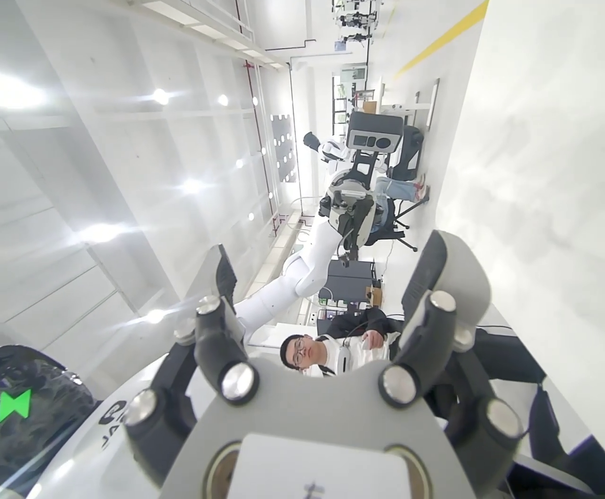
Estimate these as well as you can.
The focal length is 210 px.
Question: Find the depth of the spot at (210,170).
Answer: 178.9 inches.

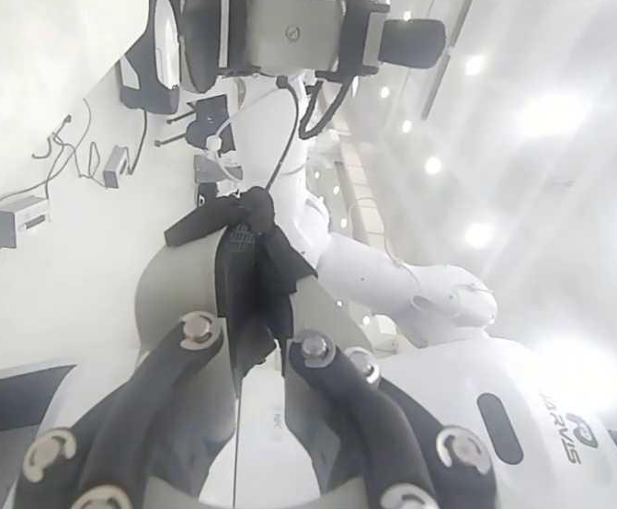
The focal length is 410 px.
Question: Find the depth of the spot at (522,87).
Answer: 190.8 inches.

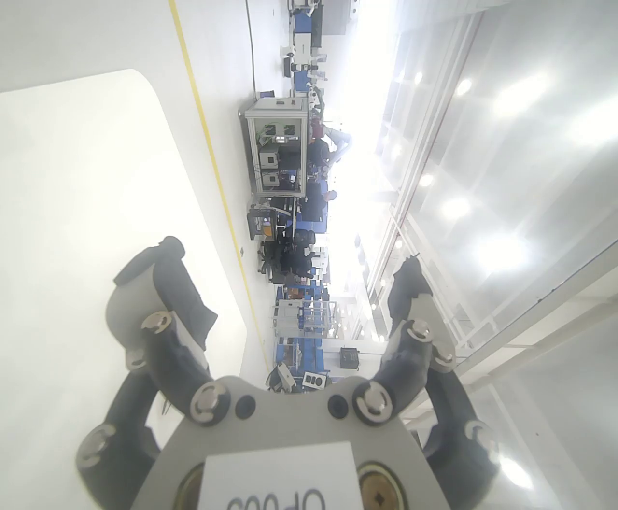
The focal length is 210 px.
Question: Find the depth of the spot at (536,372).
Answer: 151.4 inches.

